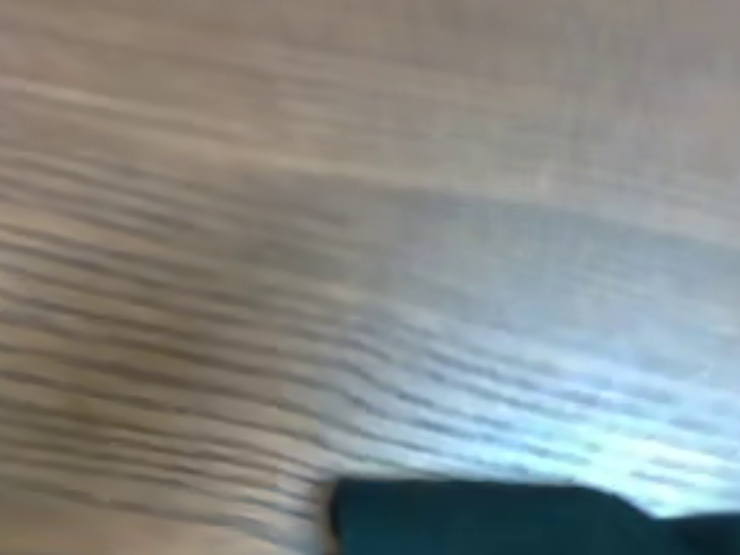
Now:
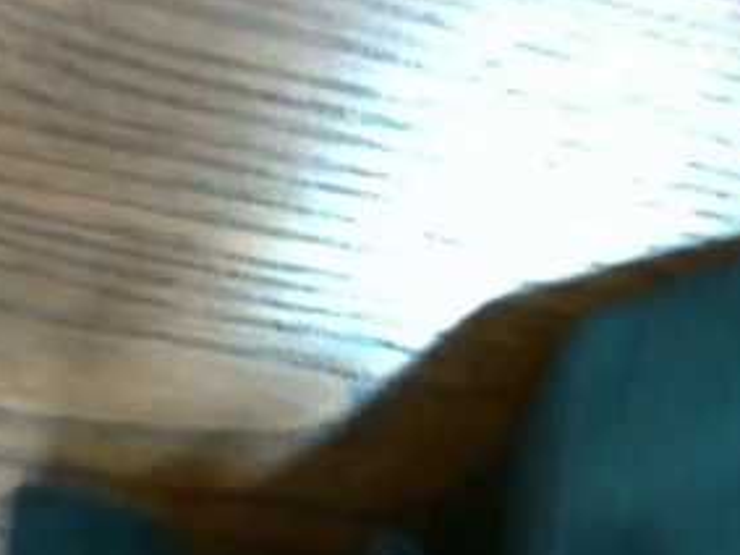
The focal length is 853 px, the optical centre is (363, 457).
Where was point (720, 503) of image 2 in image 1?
out of view
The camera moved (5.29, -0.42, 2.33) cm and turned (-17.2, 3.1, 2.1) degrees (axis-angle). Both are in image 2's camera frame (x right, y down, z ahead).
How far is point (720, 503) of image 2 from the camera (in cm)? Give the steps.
Same point in image 1: out of view, so can't triangulate
Depth by eye ≈ 17.3 cm
